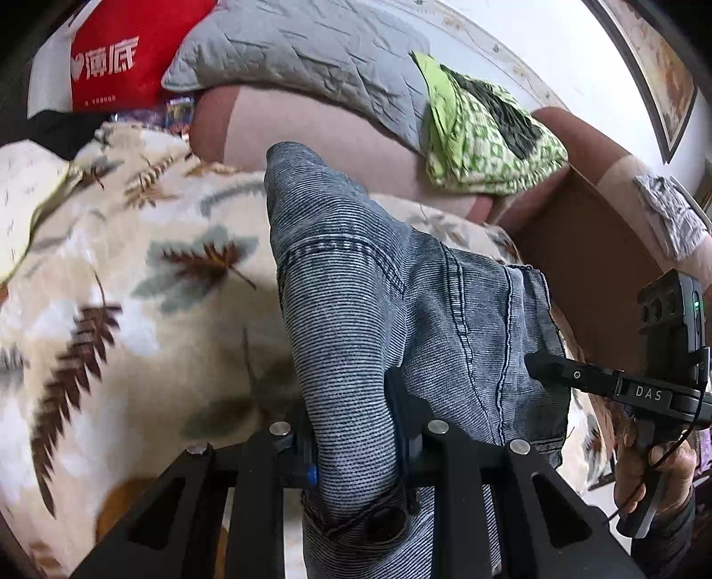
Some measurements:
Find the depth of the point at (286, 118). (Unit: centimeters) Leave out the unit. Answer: 43.9
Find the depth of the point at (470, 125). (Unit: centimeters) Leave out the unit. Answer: 46.4
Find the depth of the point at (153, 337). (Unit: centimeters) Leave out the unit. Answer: 20.6
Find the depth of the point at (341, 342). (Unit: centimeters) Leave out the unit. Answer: 8.8
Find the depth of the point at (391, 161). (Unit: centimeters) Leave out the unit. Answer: 54.3
